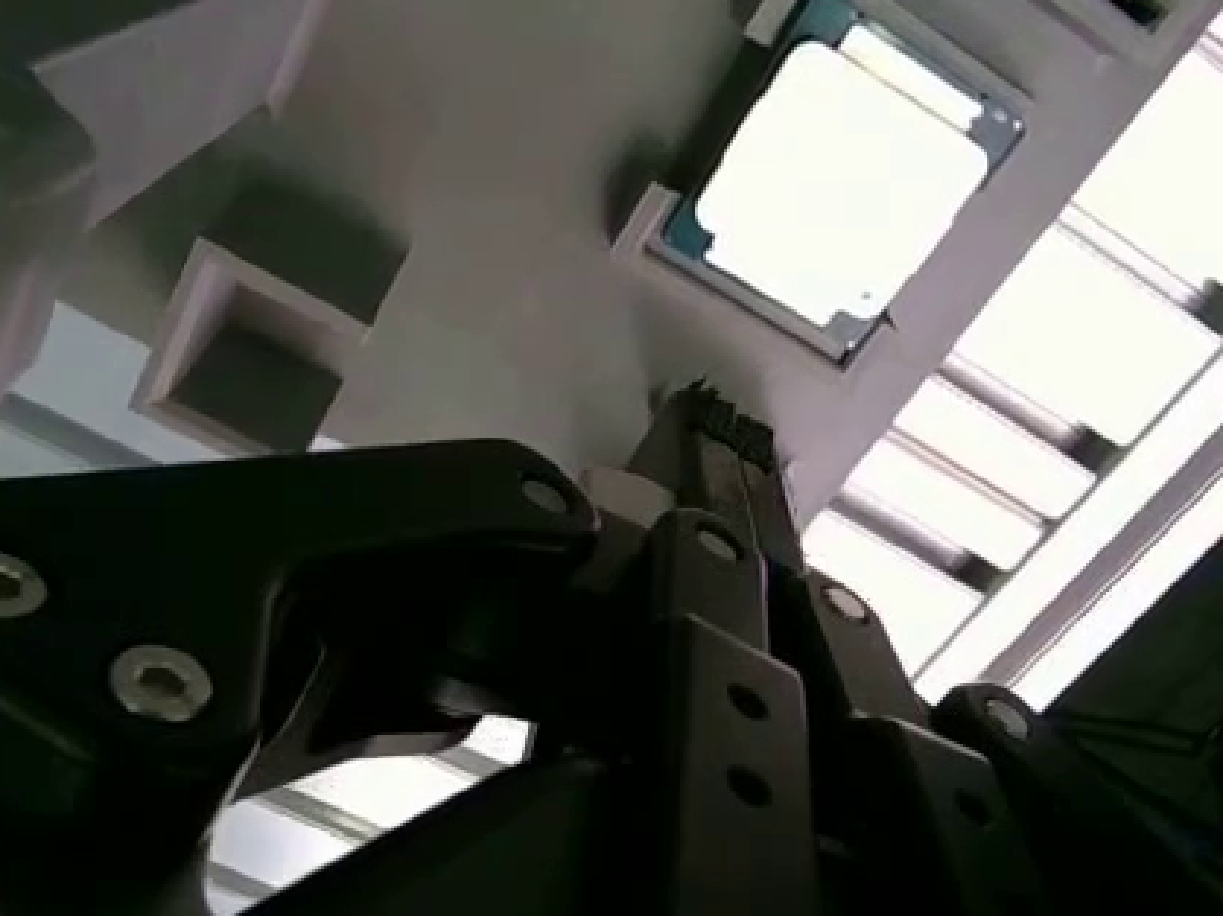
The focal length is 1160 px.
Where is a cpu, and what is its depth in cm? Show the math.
Location: (845, 158)
Opposite edges: (758, 292), (917, 58)
Size in pixels = √((917 - 758)² + (292 - 58)²) = 283 px
Real size ≈ 4.9 cm
Distance = focal length × real size / size in pixels = 1160 × 4.9 / 283 = 20.1 cm
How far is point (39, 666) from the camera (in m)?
0.073
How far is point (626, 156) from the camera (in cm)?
22.2
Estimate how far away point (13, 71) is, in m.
0.099
